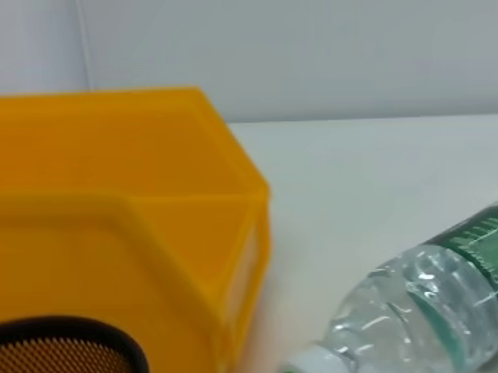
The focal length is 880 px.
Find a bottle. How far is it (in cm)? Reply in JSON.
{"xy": [430, 314], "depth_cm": 36.8}
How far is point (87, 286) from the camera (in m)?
0.37
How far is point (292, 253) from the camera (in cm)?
53.6
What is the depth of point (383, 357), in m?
0.36
